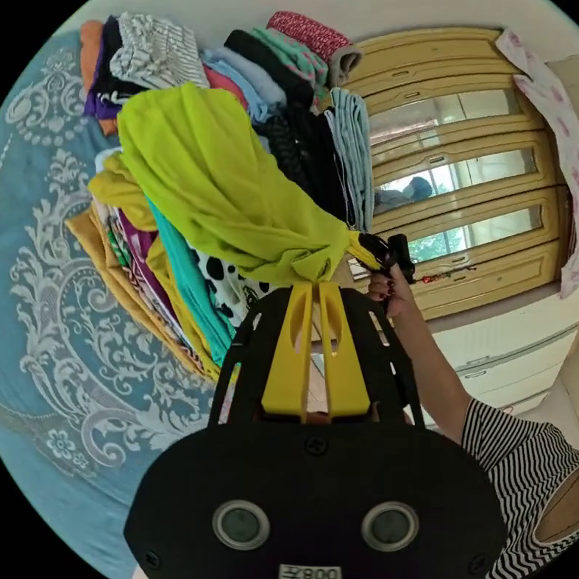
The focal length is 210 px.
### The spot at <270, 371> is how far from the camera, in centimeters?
Roughly 7.4 cm.

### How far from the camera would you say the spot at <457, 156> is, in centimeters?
Roughly 70.8 cm.

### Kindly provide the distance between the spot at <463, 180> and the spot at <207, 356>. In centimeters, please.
The distance is about 137.0 cm.

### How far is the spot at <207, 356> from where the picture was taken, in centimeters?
Roughly 35.6 cm from the viewpoint.

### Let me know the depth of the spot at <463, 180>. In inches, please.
I'd estimate 30.2 in.

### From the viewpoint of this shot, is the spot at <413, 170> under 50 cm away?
No

